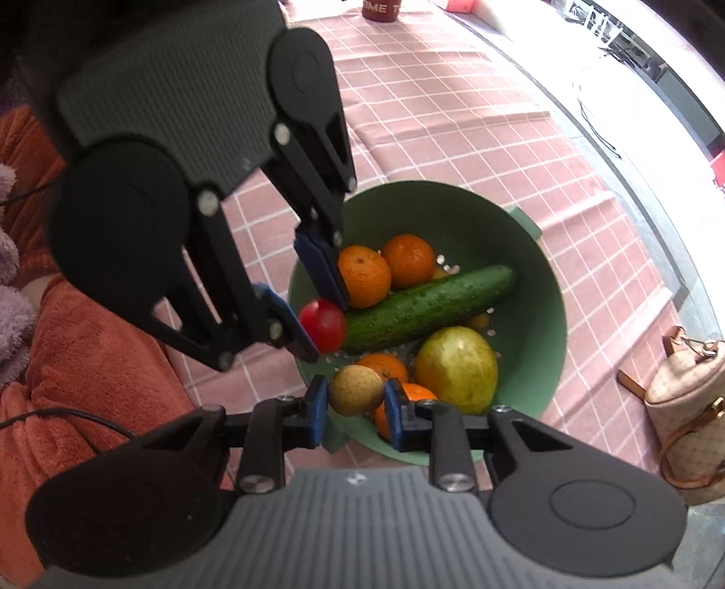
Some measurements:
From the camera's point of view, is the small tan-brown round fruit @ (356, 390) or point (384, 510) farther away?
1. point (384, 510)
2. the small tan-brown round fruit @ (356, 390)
2
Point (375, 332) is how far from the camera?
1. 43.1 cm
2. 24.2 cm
2
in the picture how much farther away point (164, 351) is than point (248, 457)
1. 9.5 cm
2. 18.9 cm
2
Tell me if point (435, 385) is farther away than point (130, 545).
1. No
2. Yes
2
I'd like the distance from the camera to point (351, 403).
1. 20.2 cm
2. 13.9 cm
2
